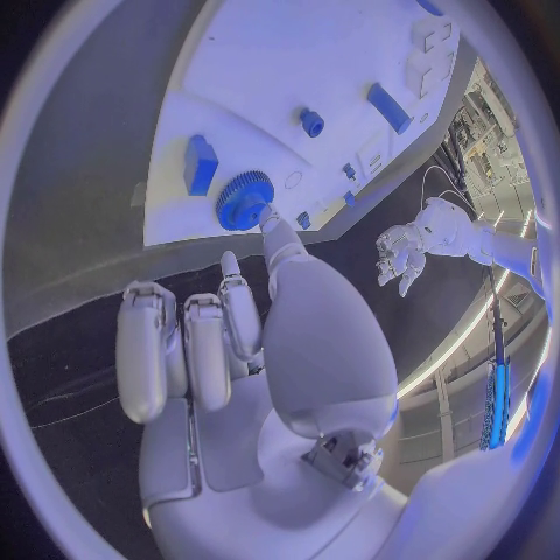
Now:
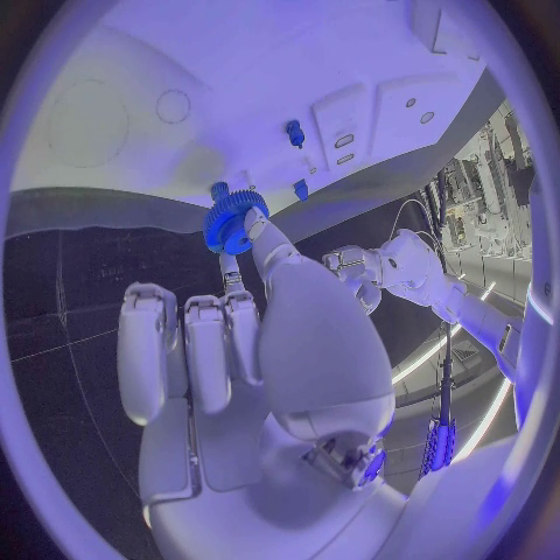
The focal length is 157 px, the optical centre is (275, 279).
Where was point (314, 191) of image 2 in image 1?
[357, 193]
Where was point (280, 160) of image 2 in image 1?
[338, 184]
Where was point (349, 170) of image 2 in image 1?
[379, 170]
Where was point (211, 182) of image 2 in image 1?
[298, 211]
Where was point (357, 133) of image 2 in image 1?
[382, 150]
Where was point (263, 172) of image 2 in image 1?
[327, 194]
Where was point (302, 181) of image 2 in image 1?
[349, 192]
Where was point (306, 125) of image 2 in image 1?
[353, 160]
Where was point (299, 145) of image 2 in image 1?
[353, 175]
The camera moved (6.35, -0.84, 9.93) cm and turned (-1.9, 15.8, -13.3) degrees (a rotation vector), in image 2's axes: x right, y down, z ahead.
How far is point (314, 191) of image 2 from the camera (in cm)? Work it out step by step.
Match in image 1: (357, 193)
Lens distortion: too large to triangulate
Depth: about 27.8 cm
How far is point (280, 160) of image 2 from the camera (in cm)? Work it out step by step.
Match in image 1: (338, 184)
Lens distortion: too large to triangulate
Depth: about 16.7 cm
